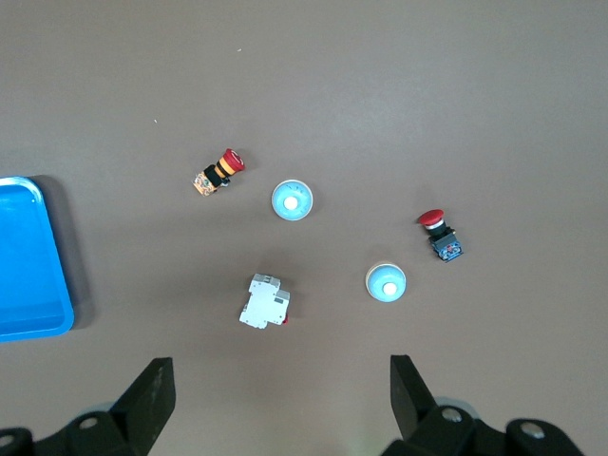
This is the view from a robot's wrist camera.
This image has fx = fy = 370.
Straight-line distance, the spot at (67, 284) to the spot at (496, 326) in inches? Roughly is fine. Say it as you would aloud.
Twenty-nine inches

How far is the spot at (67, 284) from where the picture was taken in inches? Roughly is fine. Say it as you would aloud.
Twenty-four inches

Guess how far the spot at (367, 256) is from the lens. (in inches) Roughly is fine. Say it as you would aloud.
Twenty-four inches

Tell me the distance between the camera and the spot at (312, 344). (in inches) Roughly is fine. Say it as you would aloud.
Twenty-five inches

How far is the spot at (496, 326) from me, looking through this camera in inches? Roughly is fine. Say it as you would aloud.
Twenty-four inches

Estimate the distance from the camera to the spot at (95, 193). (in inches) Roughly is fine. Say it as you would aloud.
Twenty-three inches

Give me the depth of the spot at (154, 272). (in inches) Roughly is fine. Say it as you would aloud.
Twenty-four inches

